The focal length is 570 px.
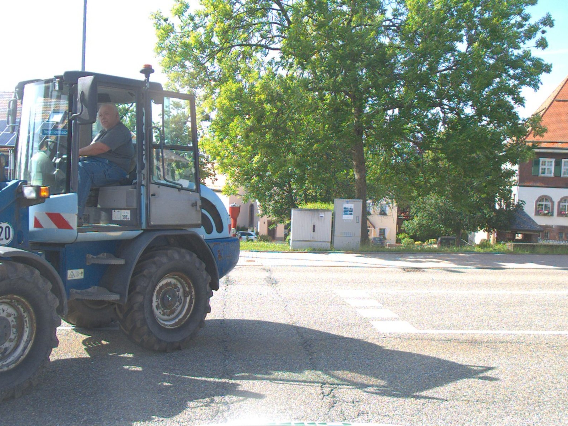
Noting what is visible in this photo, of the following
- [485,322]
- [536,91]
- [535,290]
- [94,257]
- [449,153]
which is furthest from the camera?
[536,91]

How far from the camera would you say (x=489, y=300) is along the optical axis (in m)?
9.38

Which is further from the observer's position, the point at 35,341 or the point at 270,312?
the point at 270,312

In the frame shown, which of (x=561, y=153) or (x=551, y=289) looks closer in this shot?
(x=551, y=289)

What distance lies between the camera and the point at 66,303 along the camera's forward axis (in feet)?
16.2

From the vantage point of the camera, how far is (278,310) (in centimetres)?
824

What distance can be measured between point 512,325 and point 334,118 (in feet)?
30.7

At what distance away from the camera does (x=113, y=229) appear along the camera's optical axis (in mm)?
5576

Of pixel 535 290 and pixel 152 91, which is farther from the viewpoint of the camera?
pixel 535 290

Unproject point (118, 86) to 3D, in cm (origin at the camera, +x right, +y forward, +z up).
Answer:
(-163, 564, 119)

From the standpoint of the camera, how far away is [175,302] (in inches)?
234

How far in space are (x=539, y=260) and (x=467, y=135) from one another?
366 cm

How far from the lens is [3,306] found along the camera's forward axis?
4.24 m

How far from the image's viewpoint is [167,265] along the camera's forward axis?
574cm

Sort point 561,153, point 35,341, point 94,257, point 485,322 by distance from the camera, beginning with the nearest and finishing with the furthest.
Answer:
point 35,341 < point 94,257 < point 485,322 < point 561,153

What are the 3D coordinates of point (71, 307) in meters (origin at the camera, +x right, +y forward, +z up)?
(-1.88, 5.05, -0.80)

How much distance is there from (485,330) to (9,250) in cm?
552

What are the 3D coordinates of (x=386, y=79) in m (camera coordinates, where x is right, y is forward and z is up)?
(3.00, 16.76, 3.72)

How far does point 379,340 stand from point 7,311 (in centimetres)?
395

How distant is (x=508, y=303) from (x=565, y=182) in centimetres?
5434

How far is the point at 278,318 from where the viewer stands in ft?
25.0

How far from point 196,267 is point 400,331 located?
271 cm

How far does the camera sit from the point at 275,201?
92.5 feet
